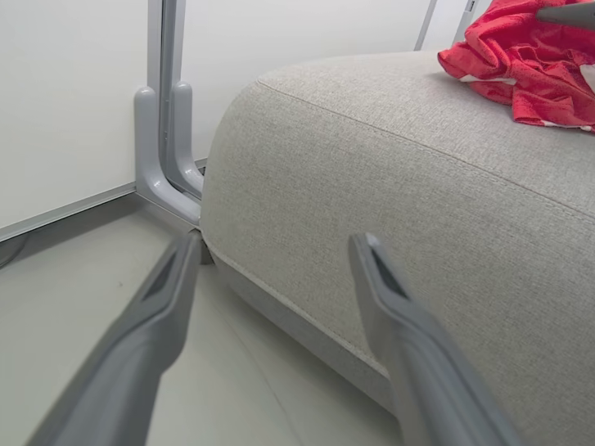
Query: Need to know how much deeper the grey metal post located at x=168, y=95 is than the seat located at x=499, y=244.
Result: 370mm farther.
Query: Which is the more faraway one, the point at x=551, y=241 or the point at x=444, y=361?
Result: the point at x=551, y=241
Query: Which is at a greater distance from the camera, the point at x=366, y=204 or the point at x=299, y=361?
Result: That would be the point at x=299, y=361.
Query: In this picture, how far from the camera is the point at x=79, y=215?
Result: Estimated at 708mm.
